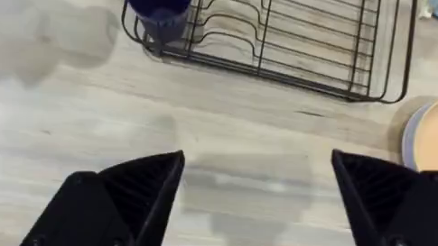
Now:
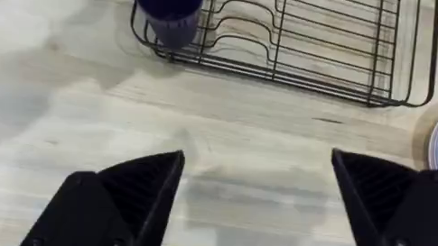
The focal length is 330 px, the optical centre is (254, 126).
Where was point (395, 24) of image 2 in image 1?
[375, 23]
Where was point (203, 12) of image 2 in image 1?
[192, 8]
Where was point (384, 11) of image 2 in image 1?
[365, 10]
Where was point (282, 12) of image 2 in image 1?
[267, 9]
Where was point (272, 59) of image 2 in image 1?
[257, 55]
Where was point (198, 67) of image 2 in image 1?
[186, 61]
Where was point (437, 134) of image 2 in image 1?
[410, 128]
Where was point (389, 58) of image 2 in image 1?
[369, 55]
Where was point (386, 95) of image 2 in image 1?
[364, 90]
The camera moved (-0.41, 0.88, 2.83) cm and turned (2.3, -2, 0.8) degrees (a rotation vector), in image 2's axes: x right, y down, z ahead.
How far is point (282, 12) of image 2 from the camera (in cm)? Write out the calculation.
Match in image 1: (267, 9)
Lens distortion: small
With the camera's turn undone = (267, 9) rotated by (-2.3, 2, -0.8) degrees = (277, 23)
Disparity in y = 23 − 12 = 11 px
Pixels from centre = 23 − 126 = -103 px
Depth = (focal length × move down − pixels from centre × move ahead) / disparity = (330 × 0.88 − (-103) × 2.83) / 11 = (290.4 − (-291.49)) / 11 = 581.89 / 11 = 52.9 cm
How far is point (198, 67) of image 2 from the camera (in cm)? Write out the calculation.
Match in image 1: (186, 61)
Lens distortion: small
With the camera's turn undone = (186, 61) rotated by (-2.3, 2, -0.8) degrees = (198, 76)
Disparity in y = 76 − 67 = 9 px, too small to triangulate
Depth by eye ≈ 48.7 cm
